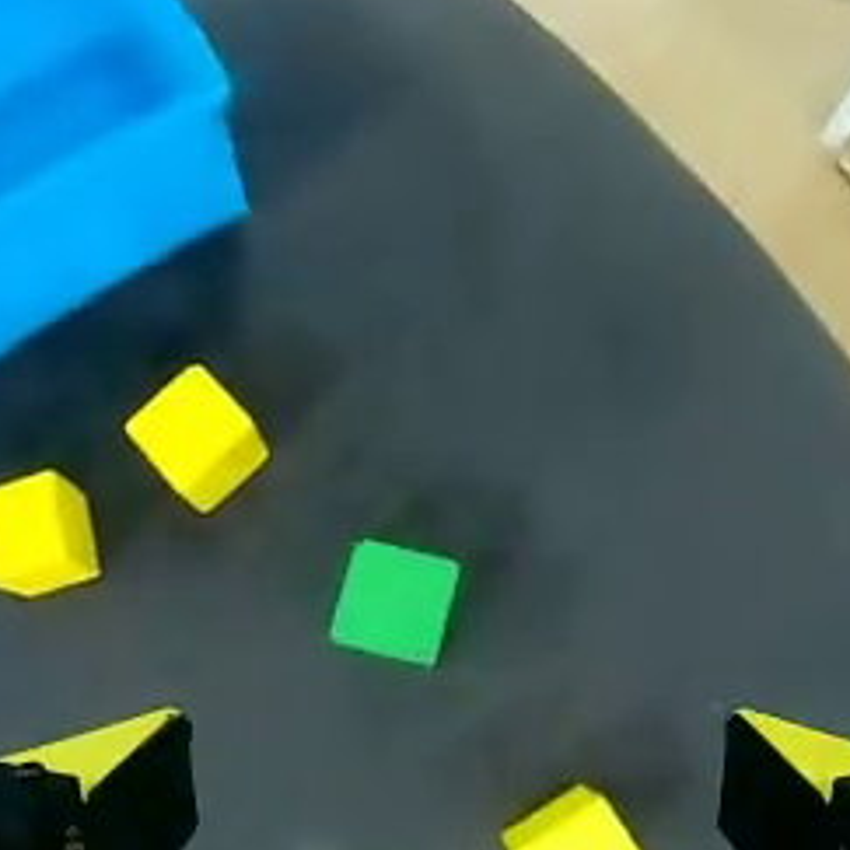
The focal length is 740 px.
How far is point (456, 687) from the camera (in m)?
0.218
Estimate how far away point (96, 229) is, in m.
0.217
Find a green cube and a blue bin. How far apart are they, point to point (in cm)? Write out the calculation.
Green cube: pixel (397, 596), depth ≈ 19.8 cm
Blue bin: pixel (15, 141), depth ≈ 26.9 cm
Gap in the image plane ≈ 27.1 cm
Depth gap = 26.9 - 19.8 = 7.1 cm
Distance = sqrt(gap in the image plane^2 + depth gap^2) = sqrt(27.1^2 + 7.1^2) = 28.0 cm
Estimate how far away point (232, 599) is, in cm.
22.1
